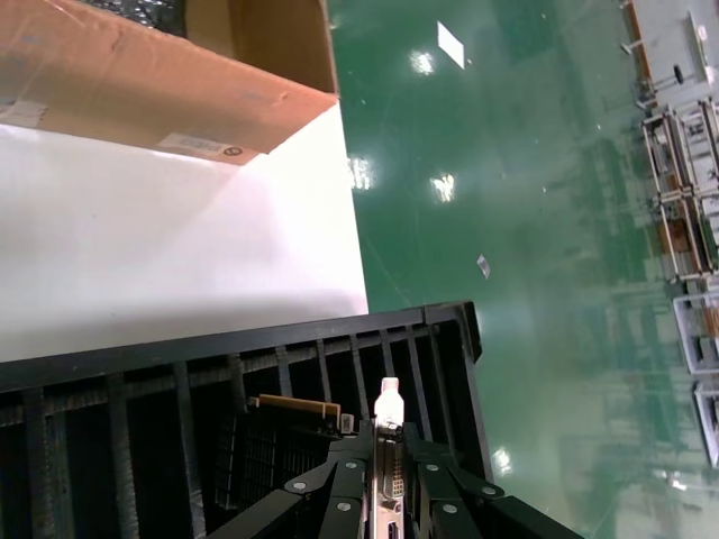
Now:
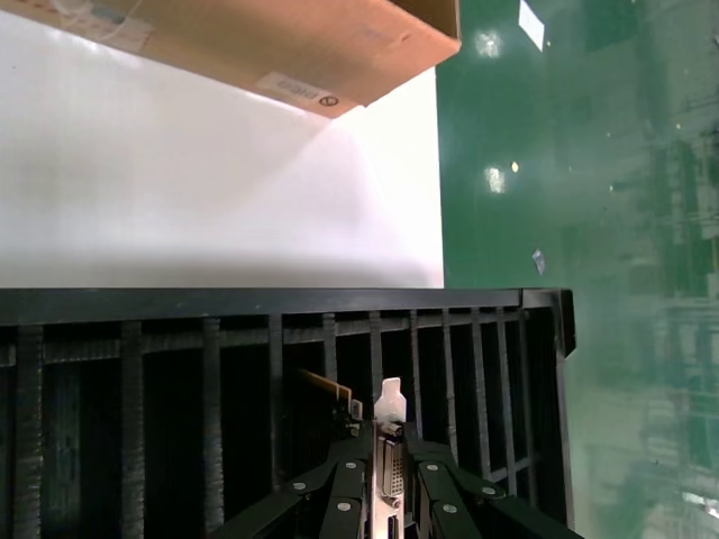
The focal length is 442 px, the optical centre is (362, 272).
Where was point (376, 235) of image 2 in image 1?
[295, 269]
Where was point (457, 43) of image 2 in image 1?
[335, 95]
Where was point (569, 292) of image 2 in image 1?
[471, 304]
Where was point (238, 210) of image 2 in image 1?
[152, 263]
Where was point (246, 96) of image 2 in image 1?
[151, 154]
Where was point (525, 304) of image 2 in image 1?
[429, 320]
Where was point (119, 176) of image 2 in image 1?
[26, 246]
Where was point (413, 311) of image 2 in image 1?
[321, 340]
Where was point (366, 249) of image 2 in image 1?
[286, 284]
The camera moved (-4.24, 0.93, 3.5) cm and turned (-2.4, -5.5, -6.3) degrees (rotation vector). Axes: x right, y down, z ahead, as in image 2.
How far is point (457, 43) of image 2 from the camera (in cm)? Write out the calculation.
Match in image 1: (335, 95)
Lens distortion: small
Corrected for the turn = (335, 95) rotated by (2.4, 5.5, 6.3) degrees = (398, 73)
Disparity in x = 398 - 457 = -59 px
Pixels from centre = 398 - 362 = 36 px
Depth = (focal length × move right - pixels from centre × move ahead) / disparity = (442 × (-4.24) - 36 × 3.5) / (-59) = (-1874.08 - 126) / (-59) = -2000.08 / (-59) = 33.9 cm
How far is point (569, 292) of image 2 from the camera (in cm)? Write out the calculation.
Match in image 1: (471, 304)
Lens distortion: small
Corrected for the turn = (471, 304) rotated by (2.4, 5.5, 6.3) degrees = (513, 301)
Disparity in x = 513 - 569 = -56 px
Pixels from centre = 513 - 362 = 151 px
Depth = (focal length × move right - pixels from centre × move ahead) / disparity = (442 × (-4.24) - 151 × 3.5) / (-56) = (-1874.08 - 528.5) / (-56) = -2402.58 / (-56) = 42.9 cm
